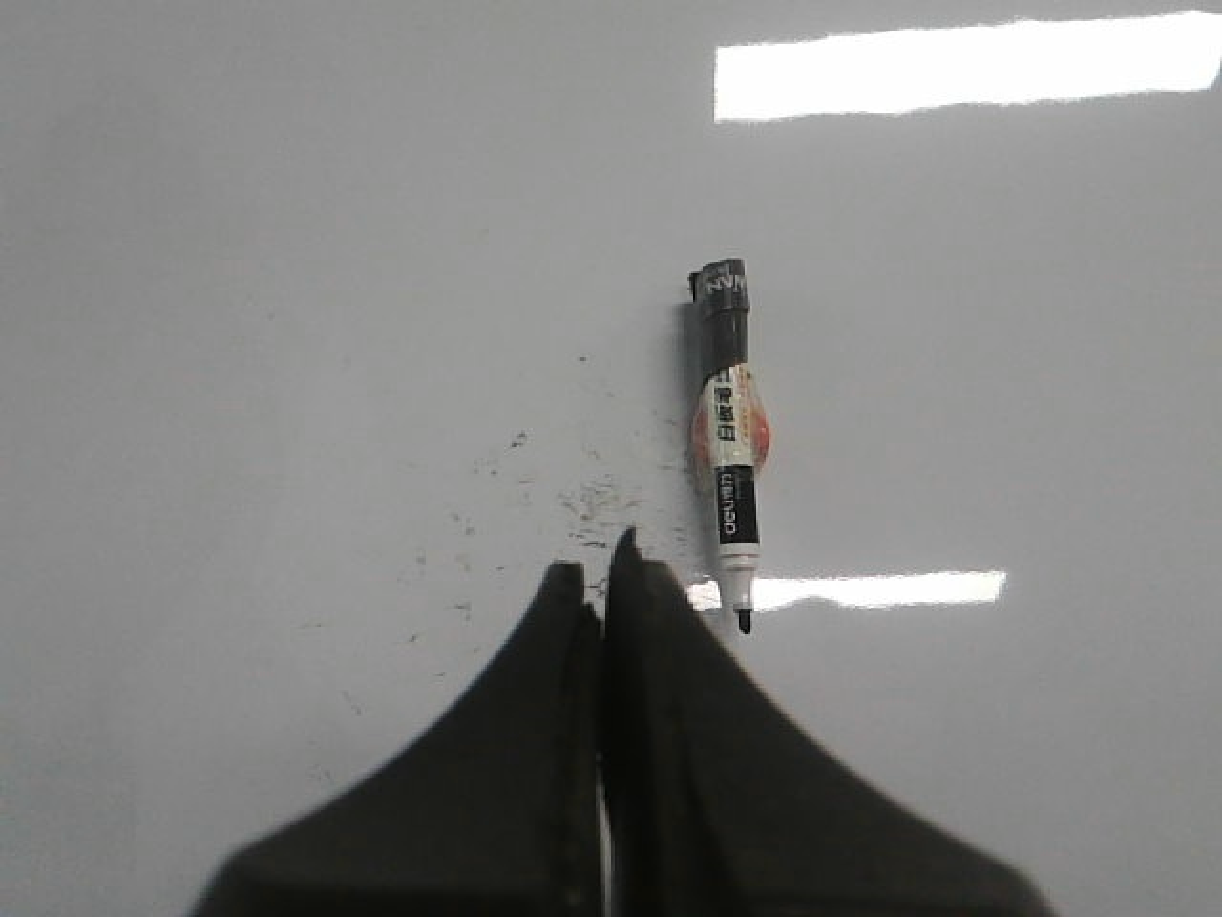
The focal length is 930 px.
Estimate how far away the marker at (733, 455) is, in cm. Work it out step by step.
Physical size ≈ 12.9 cm
Edge pixels: (709, 265), (752, 606)
Size in pixels = √((752 − 709)² + (606 − 265)²) = 344 px
Distance from the camera = focal length × physical size ÷ size in pixels = 930 × 12.9 ÷ 344 = 34.9 cm
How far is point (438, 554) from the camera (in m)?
0.353
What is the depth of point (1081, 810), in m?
0.333
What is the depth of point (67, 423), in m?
0.364
